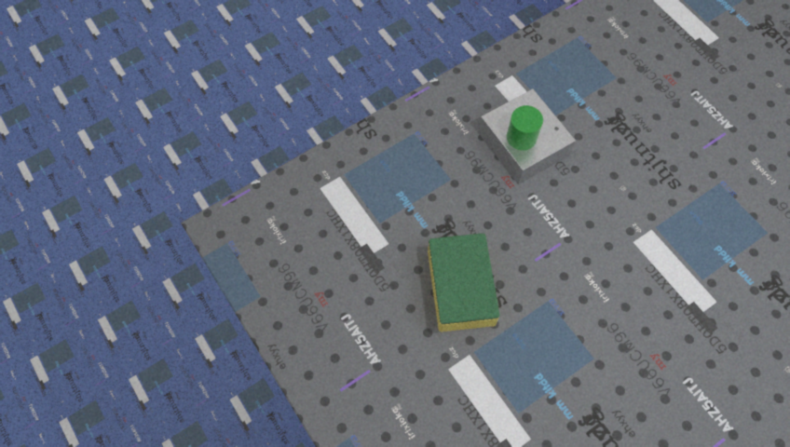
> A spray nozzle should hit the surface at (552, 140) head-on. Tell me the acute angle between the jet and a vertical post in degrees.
0
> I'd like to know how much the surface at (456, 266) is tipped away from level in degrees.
0
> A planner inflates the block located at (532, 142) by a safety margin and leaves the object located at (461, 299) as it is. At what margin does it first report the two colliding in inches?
4
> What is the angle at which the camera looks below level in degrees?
66
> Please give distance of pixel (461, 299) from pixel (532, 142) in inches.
8
